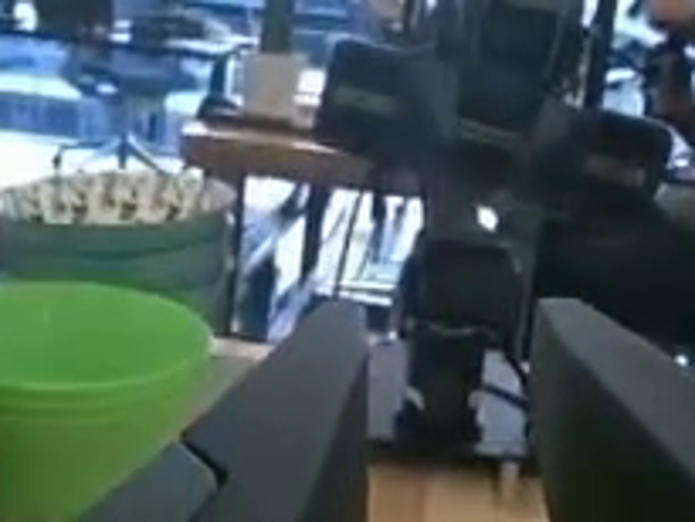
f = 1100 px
Q1. What's the range from the camera to point (279, 133)?
A1. 206.7cm.

Q2. In the actual world, point (52, 201) is how far from point (157, 272)?
A2. Close to 6.7cm.

Q3. How far from point (161, 83) is point (279, 133)?
A3. About 209.7cm, straight-line.

Q4. Find the distance between point (161, 83) and the camera.
A4. Point (161, 83) sits about 404.3cm away.

Q5. Find the depth of point (157, 388).
A5. Somewhere near 40.4cm.

Q6. Point (523, 333) is further than point (22, 276) by how much?
A6. 29.9cm.

